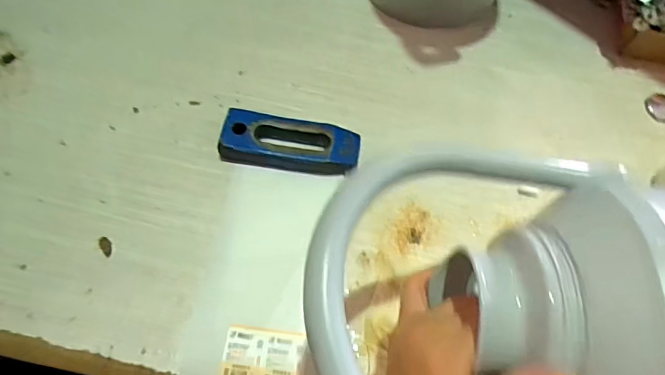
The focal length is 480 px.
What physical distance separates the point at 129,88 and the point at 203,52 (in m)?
0.092

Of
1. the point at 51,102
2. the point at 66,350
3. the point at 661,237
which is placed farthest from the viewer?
the point at 51,102

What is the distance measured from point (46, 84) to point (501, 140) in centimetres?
51.5

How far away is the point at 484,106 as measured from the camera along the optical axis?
55.2 cm

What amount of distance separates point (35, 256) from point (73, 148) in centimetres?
11.3

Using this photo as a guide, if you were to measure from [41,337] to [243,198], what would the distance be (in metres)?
0.209

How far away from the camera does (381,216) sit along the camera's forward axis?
47.8 cm

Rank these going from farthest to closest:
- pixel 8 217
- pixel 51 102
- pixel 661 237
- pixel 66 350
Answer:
pixel 51 102 → pixel 8 217 → pixel 66 350 → pixel 661 237

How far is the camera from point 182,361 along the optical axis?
1.337 feet

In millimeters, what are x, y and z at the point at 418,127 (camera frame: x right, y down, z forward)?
(96, -67, 534)

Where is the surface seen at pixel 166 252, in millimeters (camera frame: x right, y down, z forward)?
(-153, 60, 444)

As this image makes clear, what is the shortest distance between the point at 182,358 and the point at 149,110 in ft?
0.868

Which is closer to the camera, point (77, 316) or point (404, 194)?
point (77, 316)

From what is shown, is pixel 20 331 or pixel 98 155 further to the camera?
pixel 98 155

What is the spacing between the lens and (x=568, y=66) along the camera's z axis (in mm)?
585

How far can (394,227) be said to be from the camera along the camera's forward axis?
47.4cm

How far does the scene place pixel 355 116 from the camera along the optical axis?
525 mm

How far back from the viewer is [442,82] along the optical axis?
564 mm

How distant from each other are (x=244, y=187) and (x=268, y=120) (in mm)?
74

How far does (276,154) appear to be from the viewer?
492mm

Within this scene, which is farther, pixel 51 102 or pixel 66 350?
pixel 51 102

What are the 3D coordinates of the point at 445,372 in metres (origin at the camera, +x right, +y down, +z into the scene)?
(0.057, 0.093, 0.242)

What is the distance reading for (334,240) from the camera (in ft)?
0.780
